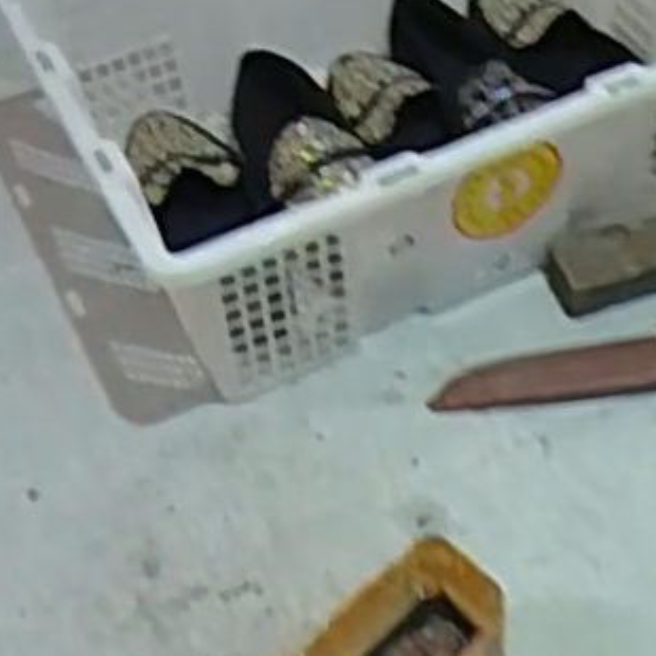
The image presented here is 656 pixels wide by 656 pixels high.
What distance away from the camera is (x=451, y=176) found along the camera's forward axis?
802 millimetres

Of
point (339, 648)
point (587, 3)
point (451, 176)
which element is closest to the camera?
point (339, 648)

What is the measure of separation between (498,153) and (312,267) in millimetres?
134

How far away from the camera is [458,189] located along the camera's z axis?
825 mm

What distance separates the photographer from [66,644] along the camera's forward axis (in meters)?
0.776

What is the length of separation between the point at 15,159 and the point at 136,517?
348 mm

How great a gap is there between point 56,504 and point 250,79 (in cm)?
36.9

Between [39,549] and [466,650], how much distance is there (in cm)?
27.8

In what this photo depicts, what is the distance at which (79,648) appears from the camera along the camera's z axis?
77.4cm

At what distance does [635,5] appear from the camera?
3.377 feet

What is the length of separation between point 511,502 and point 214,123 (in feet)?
1.355

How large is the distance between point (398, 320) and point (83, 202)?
0.906 feet

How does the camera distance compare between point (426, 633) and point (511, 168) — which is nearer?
point (426, 633)

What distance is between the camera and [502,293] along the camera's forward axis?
92.2 cm

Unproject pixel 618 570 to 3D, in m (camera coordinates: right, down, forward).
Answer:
(0.171, 0.142, 0.779)

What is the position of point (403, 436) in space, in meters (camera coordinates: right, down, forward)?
(0.049, 0.070, 0.860)

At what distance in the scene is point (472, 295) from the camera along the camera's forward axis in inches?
36.43

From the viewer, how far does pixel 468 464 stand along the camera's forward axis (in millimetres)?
842

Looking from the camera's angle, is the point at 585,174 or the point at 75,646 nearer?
the point at 75,646

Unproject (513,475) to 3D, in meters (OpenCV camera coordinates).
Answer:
(0.116, 0.092, 0.833)

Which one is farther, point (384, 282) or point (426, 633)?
point (384, 282)

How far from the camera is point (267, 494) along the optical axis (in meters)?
0.845

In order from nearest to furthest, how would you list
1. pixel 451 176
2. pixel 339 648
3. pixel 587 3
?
pixel 339 648, pixel 451 176, pixel 587 3
